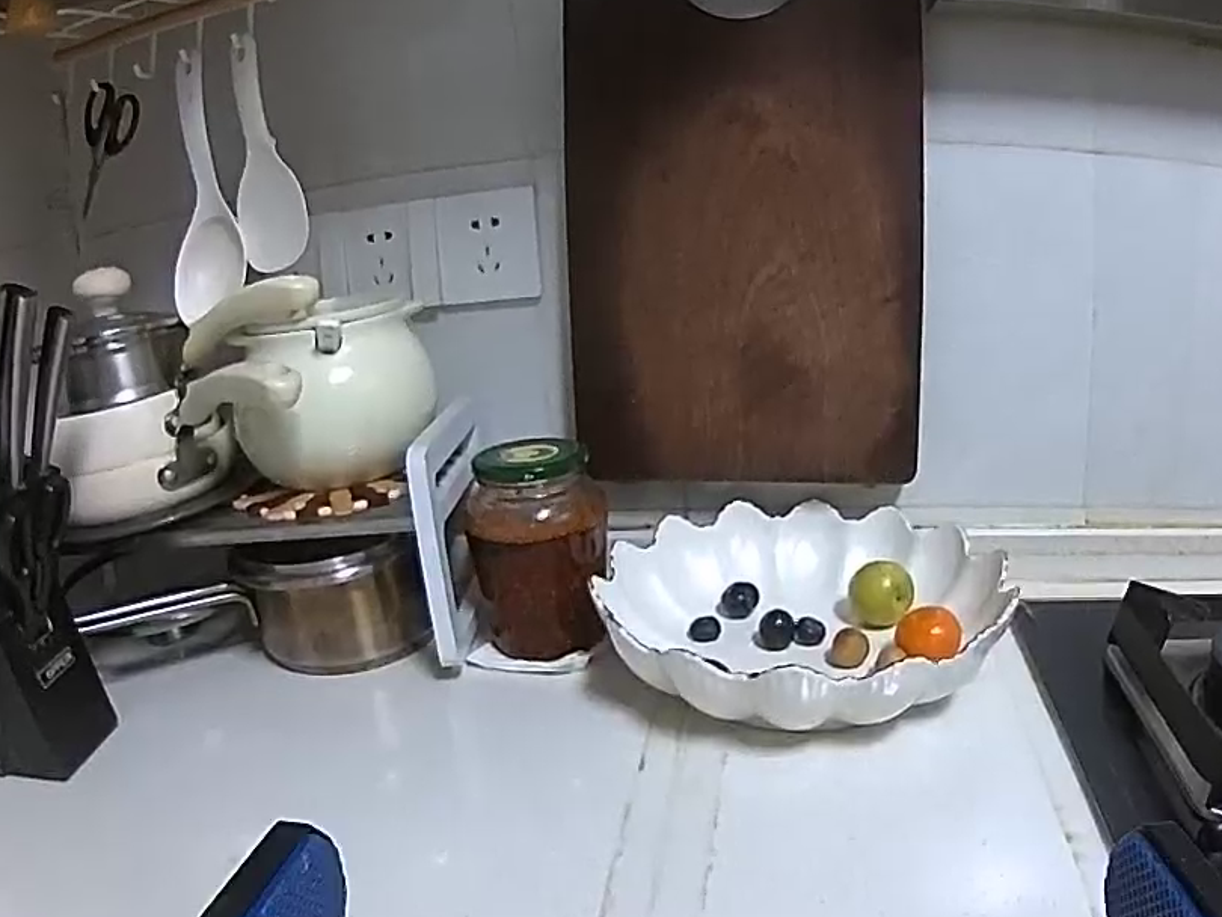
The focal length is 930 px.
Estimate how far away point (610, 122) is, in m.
0.632
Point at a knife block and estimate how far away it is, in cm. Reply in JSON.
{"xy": [0, 694], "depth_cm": 47.4}
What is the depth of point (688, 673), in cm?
52.0
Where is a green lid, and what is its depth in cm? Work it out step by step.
Position in the image: (521, 462)
Opposite edges: (472, 471), (586, 452)
Size in pixels = √((586 − 472)² + (471 − 452)²) = 116 px
Physical size ≈ 8.0 cm
Depth = focal length × physical size ÷ size in pixels = 930 × 8.0 ÷ 116 = 64.1 cm
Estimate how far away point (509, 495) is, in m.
0.619
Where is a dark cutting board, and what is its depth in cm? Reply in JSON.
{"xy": [738, 156], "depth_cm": 63.5}
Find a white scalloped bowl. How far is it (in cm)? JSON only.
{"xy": [797, 557], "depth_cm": 74.0}
